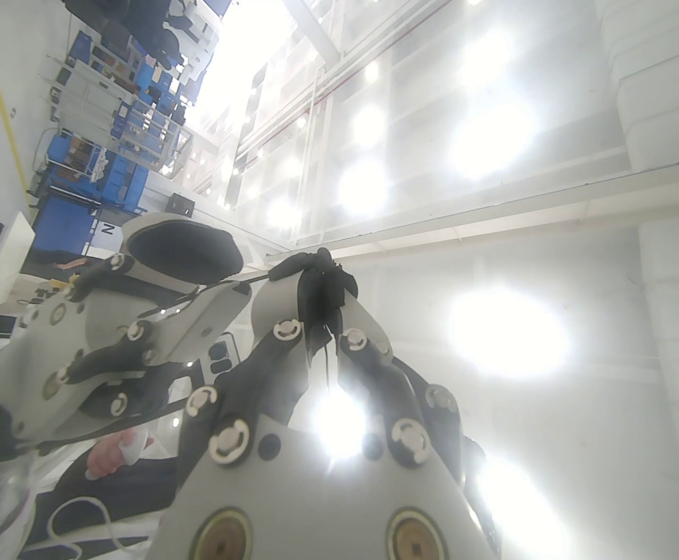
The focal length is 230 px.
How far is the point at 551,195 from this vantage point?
387.0 cm

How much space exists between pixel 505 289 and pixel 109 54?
8942 mm

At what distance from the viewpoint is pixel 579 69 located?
4.14 metres

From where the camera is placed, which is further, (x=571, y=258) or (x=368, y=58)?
(x=368, y=58)

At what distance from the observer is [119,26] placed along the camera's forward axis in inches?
106.45

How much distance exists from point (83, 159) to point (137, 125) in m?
1.26

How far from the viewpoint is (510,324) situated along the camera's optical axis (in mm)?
4496

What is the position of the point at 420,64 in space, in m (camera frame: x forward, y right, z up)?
(6.633, 2.647, 6.006)

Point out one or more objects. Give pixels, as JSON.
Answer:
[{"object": "zip tie", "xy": [260, 277]}]

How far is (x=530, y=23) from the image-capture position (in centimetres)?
485.4

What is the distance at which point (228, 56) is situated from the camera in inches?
353.08

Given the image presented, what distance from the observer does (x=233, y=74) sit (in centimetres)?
934.8

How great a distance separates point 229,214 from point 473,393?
8086mm

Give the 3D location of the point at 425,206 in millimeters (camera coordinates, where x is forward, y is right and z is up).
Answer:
(5575, 2327, 1696)

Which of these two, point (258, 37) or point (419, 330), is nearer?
point (419, 330)

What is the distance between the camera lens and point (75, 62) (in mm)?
3845

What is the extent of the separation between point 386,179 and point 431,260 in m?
2.60
